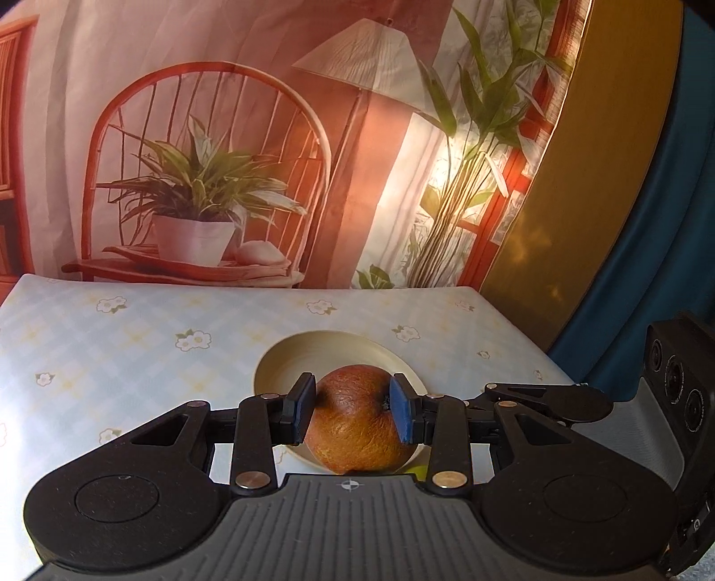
i need the depth for the point at (x=468, y=83)
Use mm. -> It's 500 mm away.
Can you tell me which is farther away, the point at (x=390, y=125) or the point at (x=227, y=381)? -> The point at (x=390, y=125), I'd say.
Which of the point at (x=216, y=77) and the point at (x=340, y=301) is at the front, depth-wise? -> The point at (x=216, y=77) is closer.
Give me the range from the camera to the point at (x=507, y=181). Use mm. -> The camera is 677 mm from the point at (x=507, y=181).
distance camera the point at (x=174, y=93)
Use mm. -> Roughly 351 mm from the viewpoint.
Estimate the real-world distance between the point at (x=507, y=181) and the point at (x=468, y=83). Use mm. -> That's roughly 261 mm.
Report the point-to-point distance between the point at (x=216, y=77) and the point at (x=390, y=125). Use mm. -> Close to 295 mm.
